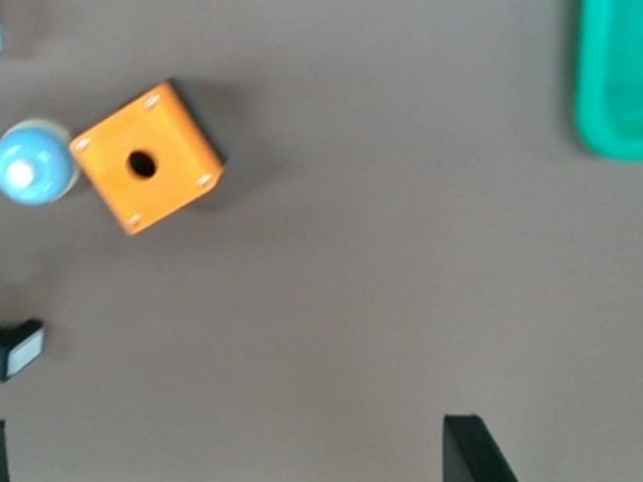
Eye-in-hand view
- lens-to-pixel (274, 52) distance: 52.8 cm
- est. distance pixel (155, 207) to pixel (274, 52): 14.1 cm
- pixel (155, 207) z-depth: 50.7 cm
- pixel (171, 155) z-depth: 49.4 cm
